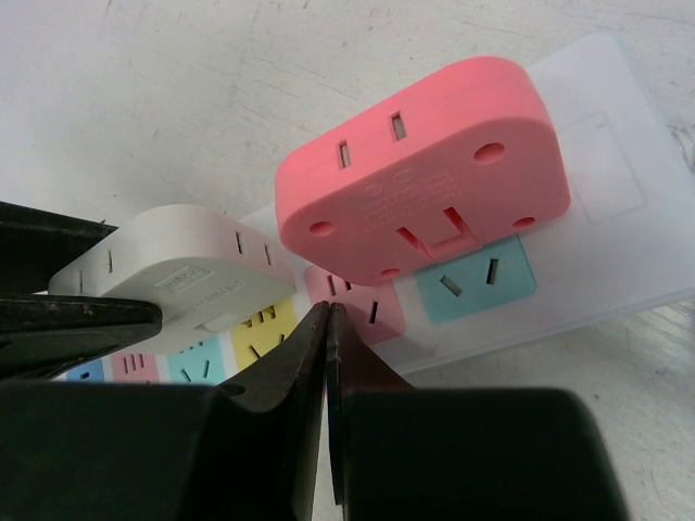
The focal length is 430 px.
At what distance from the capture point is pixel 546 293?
0.408 feet

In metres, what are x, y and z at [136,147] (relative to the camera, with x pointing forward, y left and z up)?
(0.271, 0.136, 0.077)

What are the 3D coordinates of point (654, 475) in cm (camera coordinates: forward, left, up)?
(12.8, -9.3, -6.4)

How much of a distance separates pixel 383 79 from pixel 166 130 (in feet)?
0.476

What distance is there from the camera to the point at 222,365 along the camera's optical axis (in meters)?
0.178

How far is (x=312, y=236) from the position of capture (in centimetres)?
10.3

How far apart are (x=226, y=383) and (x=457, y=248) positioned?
75 millimetres

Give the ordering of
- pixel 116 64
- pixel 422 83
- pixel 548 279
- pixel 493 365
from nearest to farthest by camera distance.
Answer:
pixel 422 83 → pixel 548 279 → pixel 493 365 → pixel 116 64

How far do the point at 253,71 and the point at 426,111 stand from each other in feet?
0.569

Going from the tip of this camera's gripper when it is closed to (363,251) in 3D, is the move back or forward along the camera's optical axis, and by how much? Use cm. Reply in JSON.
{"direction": "back", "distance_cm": 3.5}

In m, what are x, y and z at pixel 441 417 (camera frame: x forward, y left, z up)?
(0.032, -0.007, -0.011)

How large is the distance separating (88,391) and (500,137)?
0.255 ft

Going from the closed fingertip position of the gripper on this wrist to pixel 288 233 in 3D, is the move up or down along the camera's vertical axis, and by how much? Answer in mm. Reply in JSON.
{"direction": "up", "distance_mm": 24}

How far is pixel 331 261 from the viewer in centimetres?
11.7

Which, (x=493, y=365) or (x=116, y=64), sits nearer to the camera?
(x=493, y=365)

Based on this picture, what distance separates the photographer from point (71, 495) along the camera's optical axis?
29 millimetres

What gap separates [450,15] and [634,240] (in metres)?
0.116

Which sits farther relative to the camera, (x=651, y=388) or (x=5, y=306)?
(x=651, y=388)

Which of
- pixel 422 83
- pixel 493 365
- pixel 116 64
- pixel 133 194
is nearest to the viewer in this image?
pixel 422 83

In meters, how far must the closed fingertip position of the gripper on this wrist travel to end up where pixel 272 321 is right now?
0.029

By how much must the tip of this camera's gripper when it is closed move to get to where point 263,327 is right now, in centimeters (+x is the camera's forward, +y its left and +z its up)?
(1.8, 2.7, -0.7)

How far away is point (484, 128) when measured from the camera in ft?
0.260

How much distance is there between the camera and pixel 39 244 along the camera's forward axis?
108 millimetres

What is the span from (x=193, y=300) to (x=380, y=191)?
0.227 ft

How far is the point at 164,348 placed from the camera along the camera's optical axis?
156 mm

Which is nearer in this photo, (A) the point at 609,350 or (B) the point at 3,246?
(B) the point at 3,246

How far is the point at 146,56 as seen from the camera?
0.900 feet
